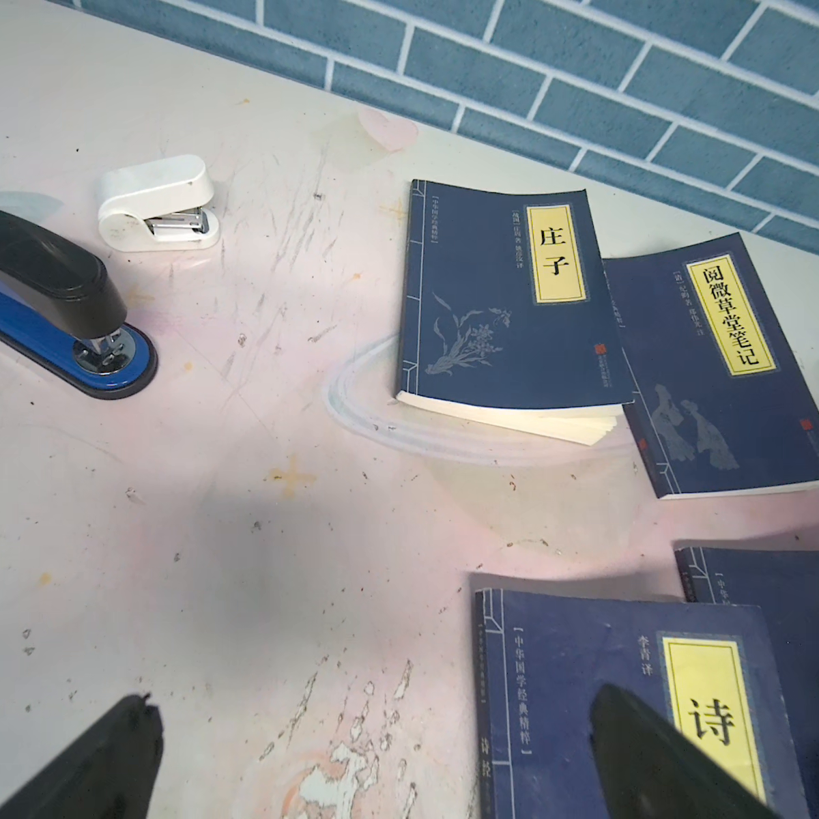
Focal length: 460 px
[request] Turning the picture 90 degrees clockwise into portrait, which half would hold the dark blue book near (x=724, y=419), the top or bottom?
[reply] bottom
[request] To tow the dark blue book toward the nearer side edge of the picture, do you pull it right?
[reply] yes
